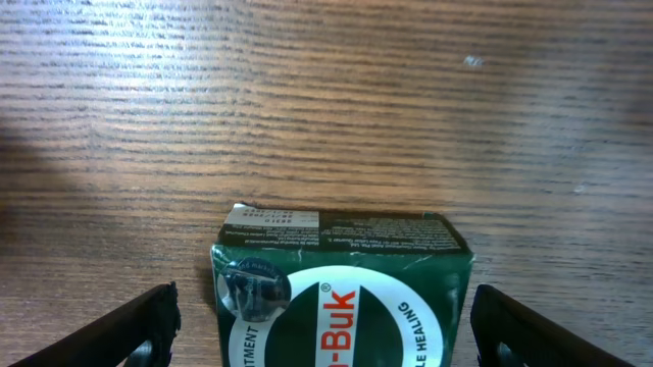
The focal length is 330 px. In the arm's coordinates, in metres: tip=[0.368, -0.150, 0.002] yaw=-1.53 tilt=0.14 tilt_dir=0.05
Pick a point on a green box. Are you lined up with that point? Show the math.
Green box: pixel (341, 281)
Spot straight below the gripper: (324, 301)
Gap right in the image ≈ 0.005 m
Gap up in the image ≈ 0.015 m
Image right, in the arm's axes = (cos(yaw), sin(yaw)) = (cos(-1.53), sin(-1.53)) = (0.041, -0.999)
Image up, in the arm's axes = (-sin(yaw), cos(yaw)) = (0.999, 0.041)
Move = gap right × image right + gap up × image up = 0.005 × (0.041, -0.999) + 0.015 × (0.999, 0.041) = (0.015, -0.004) m
Target = tip + move = (0.368, -0.150) + (0.015, -0.004) = (0.383, -0.154) m
Distance to move = √(0.015² + (-0.004)²) = 0.016 m
Lined up (within 0.02 m)? 0.016 < 0.02, so yes
